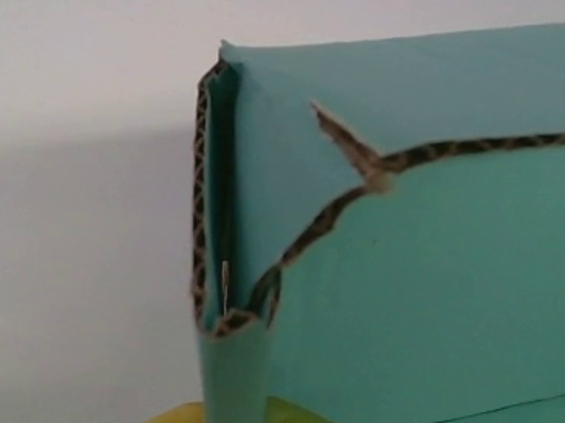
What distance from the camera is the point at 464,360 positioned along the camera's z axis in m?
0.15

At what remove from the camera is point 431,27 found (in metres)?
0.26

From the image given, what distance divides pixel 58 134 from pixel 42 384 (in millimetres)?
82

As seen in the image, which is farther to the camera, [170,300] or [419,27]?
[419,27]

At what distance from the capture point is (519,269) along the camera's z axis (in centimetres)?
14.0

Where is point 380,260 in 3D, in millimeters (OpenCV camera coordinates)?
(19, 10, 126)

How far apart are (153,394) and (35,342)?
0.107 feet

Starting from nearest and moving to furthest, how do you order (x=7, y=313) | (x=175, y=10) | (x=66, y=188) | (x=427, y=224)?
(x=427, y=224)
(x=7, y=313)
(x=66, y=188)
(x=175, y=10)

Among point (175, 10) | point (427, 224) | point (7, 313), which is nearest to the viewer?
point (427, 224)

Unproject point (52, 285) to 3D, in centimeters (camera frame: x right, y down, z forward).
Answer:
(-6.2, 2.0, 15.8)

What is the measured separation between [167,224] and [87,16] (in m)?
0.10

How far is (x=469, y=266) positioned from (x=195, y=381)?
0.07 m

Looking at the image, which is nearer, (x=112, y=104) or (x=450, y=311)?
(x=450, y=311)

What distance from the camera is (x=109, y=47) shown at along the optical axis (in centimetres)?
21.5

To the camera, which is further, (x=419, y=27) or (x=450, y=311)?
(x=419, y=27)

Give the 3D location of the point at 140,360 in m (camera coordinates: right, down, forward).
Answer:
(-0.036, 0.038, 0.151)

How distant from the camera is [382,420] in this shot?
148mm

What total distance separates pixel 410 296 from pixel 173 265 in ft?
0.22

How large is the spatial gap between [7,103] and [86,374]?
0.10 metres

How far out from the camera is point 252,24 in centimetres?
23.8

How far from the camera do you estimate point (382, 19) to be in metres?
0.26

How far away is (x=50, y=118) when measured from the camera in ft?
0.63

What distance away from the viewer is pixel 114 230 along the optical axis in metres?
0.17
